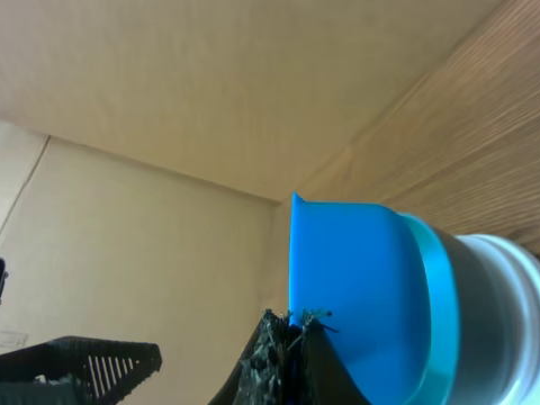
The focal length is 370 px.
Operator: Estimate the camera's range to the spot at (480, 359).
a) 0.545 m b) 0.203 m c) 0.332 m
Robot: b
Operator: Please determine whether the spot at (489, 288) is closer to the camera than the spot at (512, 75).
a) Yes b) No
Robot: a
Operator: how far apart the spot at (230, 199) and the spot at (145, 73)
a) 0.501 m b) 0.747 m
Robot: a
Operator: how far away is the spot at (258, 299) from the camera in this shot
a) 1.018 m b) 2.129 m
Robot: a
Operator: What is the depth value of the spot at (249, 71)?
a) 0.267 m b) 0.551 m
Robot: b
